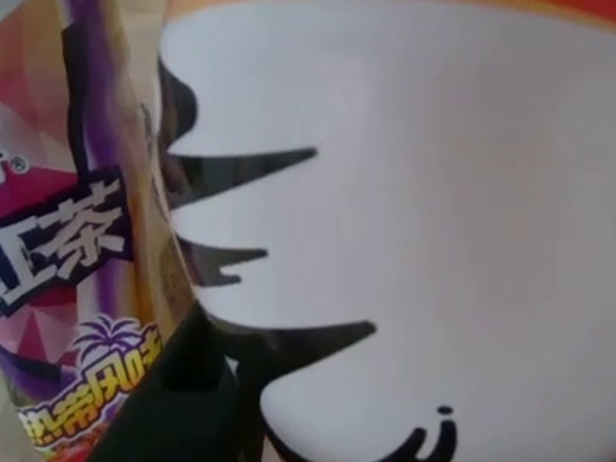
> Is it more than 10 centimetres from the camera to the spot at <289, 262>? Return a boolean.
False
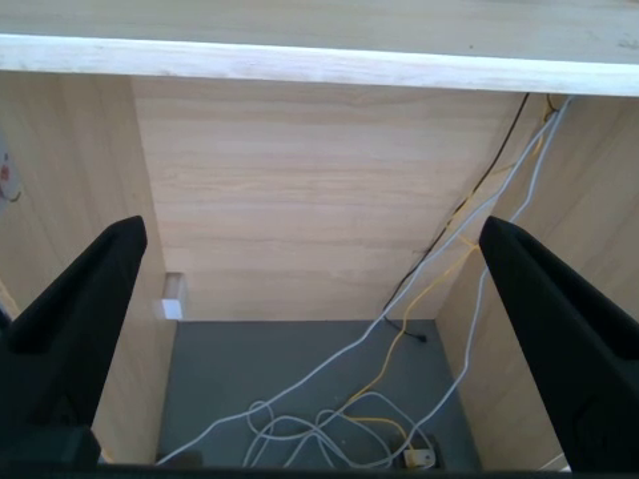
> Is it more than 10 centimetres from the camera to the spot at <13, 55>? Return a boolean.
True
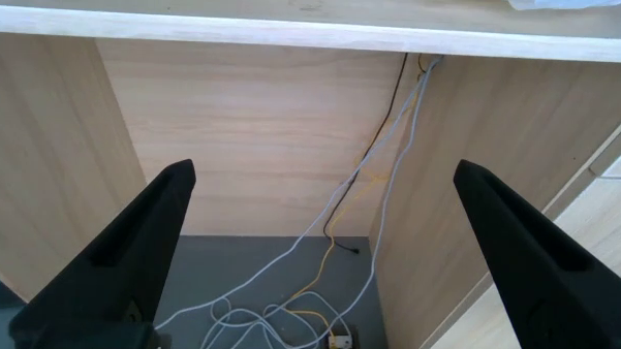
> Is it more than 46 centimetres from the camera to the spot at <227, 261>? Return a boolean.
True
